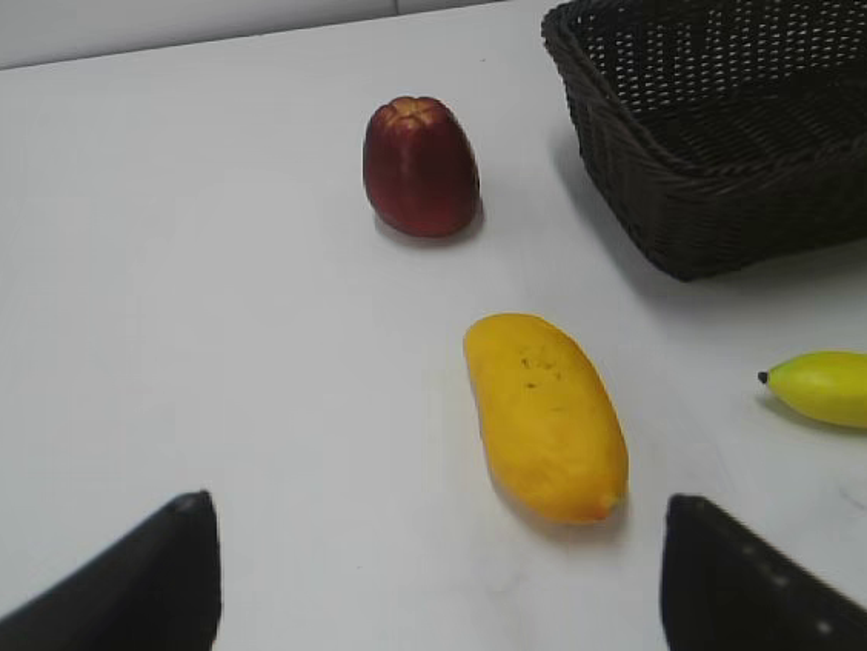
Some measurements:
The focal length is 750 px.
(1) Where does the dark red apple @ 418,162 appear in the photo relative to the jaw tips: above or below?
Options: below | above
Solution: above
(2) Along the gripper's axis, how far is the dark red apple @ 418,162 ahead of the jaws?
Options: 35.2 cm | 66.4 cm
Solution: 35.2 cm
